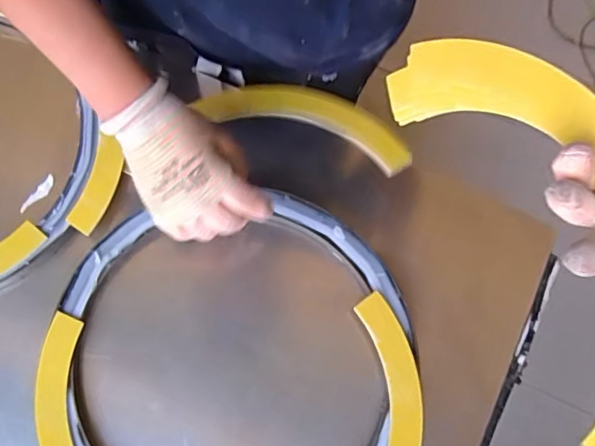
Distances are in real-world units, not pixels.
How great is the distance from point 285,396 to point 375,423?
8.6 centimetres

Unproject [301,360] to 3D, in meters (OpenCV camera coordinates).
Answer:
(0.001, 0.132, 0.494)

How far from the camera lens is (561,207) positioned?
284 millimetres

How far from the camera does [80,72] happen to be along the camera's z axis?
390 mm

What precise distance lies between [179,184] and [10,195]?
0.707 feet

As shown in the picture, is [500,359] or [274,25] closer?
[274,25]

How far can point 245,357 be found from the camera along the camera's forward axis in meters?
0.491

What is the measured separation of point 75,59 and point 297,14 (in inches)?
6.76

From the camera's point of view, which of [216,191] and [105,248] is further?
[105,248]

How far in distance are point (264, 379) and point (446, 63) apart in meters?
0.308

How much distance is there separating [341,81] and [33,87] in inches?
13.03

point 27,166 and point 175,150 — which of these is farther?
point 27,166

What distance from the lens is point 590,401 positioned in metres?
1.205

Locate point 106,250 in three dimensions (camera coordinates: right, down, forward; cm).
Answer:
(-18.5, 2.7, 48.4)

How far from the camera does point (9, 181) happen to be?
0.510 m

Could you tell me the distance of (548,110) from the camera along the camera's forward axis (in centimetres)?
32.1

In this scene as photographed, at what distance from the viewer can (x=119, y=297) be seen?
498 millimetres

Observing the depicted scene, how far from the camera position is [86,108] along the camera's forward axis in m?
0.523

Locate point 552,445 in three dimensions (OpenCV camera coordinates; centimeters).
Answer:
(56.5, 50.5, 120.9)

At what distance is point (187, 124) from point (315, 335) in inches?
9.08

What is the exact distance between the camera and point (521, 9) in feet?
5.257
